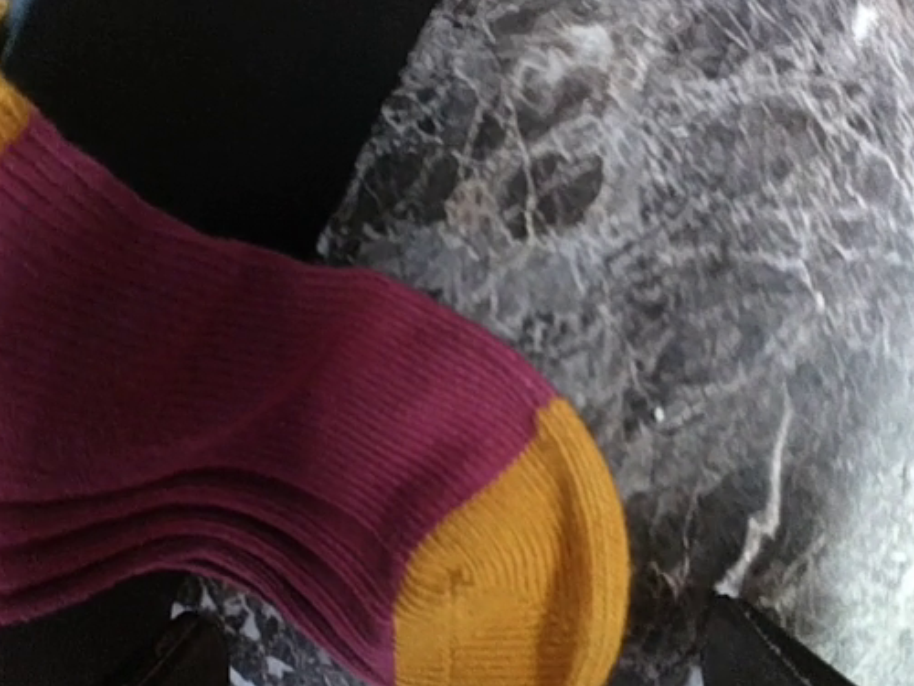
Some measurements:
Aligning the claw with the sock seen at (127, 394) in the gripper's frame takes 1.9 in to the left and 1.7 in up.
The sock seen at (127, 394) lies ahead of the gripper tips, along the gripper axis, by 0.2 in.
